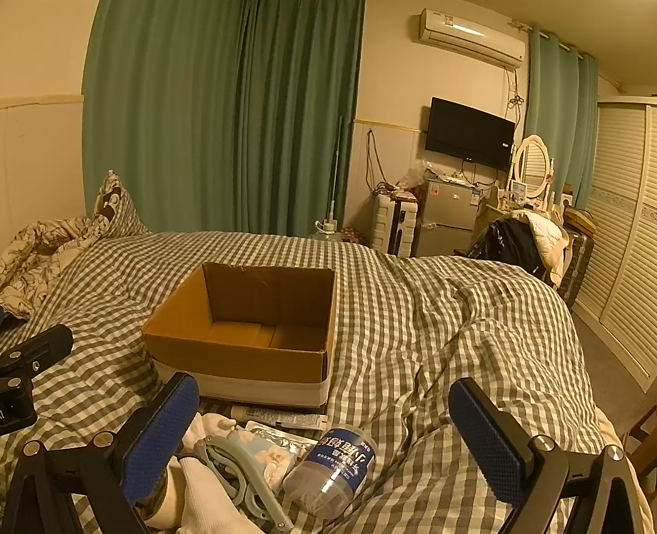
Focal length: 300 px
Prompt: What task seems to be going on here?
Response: It looks like the small items on the bed are to be picked up and put into the cardboard box.

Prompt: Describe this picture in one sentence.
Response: Black gripper jaws with blue pads are held over a bed with a checkered cover, where an empty open cardboard box sits behind a small pile of items including a plastic container with a blue label, in a bedroom with green curtains, a TV and an air conditioner.

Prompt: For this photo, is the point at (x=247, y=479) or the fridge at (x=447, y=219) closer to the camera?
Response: point at (x=247, y=479)

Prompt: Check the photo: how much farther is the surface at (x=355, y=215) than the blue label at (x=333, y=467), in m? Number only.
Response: 2.206

